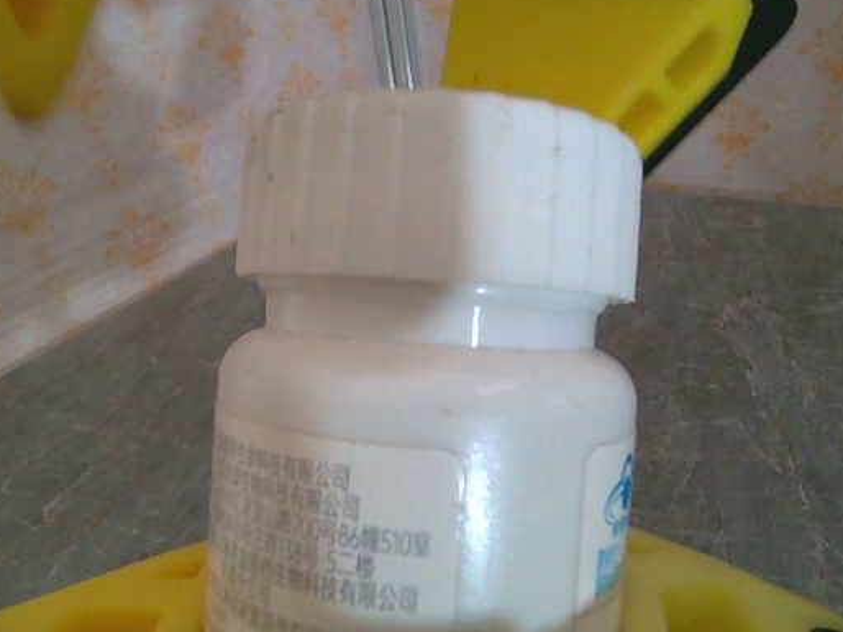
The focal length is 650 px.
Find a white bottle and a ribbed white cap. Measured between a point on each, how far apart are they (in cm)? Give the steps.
White bottle: pixel (425, 419), depth ≈ 5.1 cm
Ribbed white cap: pixel (458, 186), depth ≈ 5.1 cm
Gap across the image ≈ 1.9 cm
Depth gap = 5.1 − 5.1 = 0.0 cm
Distance = √(gap across the image² + depth gap²) = √(1.9² + 0.0²) = 1.9 cm
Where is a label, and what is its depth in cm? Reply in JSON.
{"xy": [333, 545], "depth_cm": 5.2}
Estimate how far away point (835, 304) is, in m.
0.367
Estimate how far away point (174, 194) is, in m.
0.532
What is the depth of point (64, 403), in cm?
38.9
